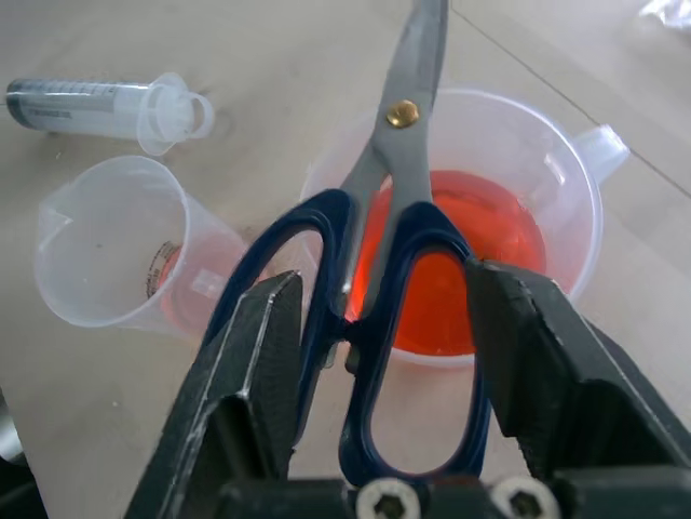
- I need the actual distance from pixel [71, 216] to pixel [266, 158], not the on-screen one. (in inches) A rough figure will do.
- 5 in
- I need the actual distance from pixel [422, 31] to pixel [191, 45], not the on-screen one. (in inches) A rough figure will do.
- 10 in
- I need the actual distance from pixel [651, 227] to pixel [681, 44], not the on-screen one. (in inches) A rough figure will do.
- 4 in
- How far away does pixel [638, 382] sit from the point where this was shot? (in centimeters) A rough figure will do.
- 6 cm
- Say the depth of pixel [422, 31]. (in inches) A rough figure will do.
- 5 in
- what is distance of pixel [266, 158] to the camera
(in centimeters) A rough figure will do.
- 27 cm
